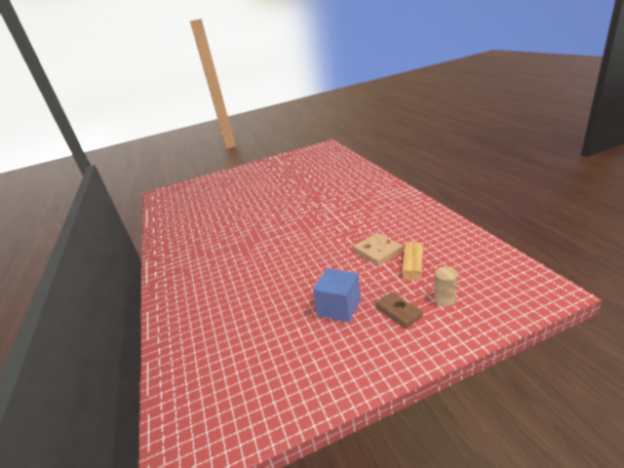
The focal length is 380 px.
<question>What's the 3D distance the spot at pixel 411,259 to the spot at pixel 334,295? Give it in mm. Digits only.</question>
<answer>166</answer>
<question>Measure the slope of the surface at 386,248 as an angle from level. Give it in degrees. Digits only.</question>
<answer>1</answer>
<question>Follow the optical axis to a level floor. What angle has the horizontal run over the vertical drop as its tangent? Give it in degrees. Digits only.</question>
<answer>59</answer>
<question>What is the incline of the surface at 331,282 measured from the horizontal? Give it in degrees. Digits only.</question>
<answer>0</answer>
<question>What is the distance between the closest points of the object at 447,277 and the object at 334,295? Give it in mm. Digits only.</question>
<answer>109</answer>
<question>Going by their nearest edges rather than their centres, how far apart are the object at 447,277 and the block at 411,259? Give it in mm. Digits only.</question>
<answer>40</answer>
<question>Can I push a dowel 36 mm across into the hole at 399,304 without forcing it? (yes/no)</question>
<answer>no</answer>
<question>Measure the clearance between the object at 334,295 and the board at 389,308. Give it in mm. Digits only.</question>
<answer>27</answer>
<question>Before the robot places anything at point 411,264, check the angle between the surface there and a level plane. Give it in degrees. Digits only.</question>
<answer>0</answer>
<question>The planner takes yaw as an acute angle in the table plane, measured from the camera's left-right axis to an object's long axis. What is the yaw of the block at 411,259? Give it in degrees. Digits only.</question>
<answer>74</answer>
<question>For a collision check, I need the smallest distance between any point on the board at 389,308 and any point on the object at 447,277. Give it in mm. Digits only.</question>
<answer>35</answer>
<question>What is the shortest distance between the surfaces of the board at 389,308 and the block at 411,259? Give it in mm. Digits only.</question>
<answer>46</answer>
